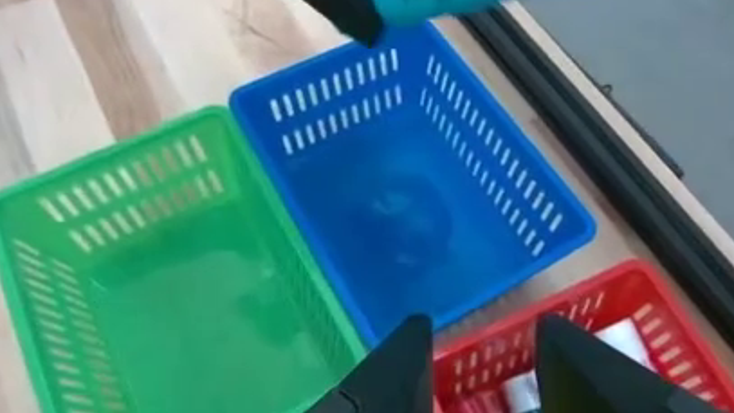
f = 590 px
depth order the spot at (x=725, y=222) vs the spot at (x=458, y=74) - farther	The spot at (x=725, y=222)
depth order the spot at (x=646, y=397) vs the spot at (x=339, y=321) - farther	The spot at (x=339, y=321)
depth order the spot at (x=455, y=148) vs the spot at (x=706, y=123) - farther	The spot at (x=706, y=123)
